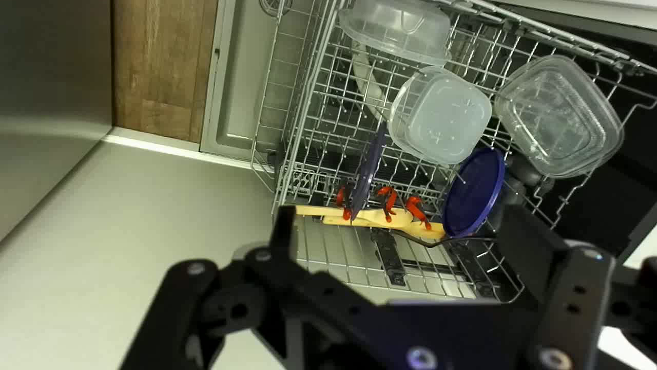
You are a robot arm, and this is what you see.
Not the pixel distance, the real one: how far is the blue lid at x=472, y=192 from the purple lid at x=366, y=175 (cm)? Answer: 23.3 centimetres
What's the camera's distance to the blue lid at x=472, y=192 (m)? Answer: 0.704 metres
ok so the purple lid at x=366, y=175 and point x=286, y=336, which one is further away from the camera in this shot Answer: The purple lid at x=366, y=175
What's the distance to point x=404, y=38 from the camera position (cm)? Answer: 63.3 centimetres
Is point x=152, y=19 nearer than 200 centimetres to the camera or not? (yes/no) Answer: Yes
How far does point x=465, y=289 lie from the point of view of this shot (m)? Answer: 0.799 metres
